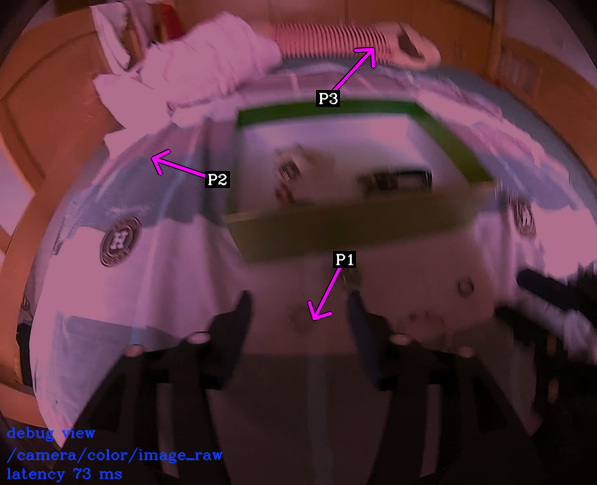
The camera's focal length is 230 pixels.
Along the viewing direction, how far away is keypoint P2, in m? 0.341
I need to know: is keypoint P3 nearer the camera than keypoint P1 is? No.
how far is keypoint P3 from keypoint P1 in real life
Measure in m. 1.063
